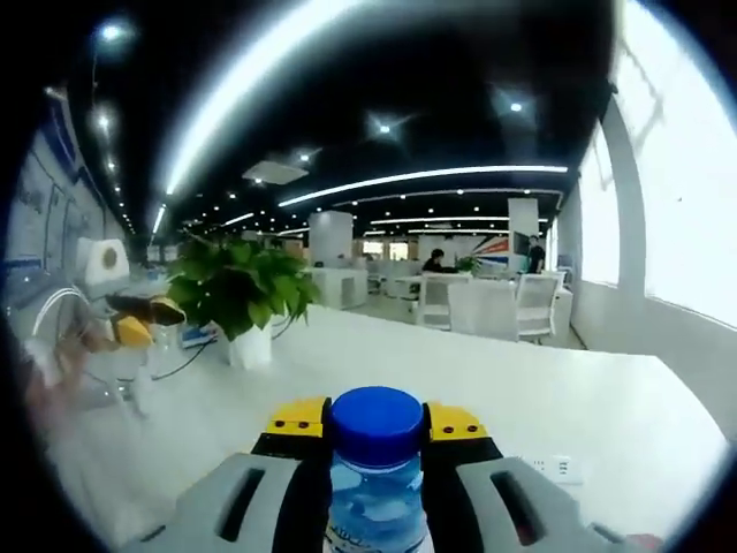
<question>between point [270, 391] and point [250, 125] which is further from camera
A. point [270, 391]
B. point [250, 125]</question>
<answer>B</answer>
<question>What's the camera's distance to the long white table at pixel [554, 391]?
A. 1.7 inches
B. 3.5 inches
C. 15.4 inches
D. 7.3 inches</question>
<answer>C</answer>
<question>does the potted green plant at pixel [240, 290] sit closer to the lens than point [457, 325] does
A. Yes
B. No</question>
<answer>A</answer>
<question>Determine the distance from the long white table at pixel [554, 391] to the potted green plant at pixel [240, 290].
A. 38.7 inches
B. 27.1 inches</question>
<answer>B</answer>
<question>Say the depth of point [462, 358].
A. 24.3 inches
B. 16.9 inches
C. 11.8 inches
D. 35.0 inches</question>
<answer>A</answer>
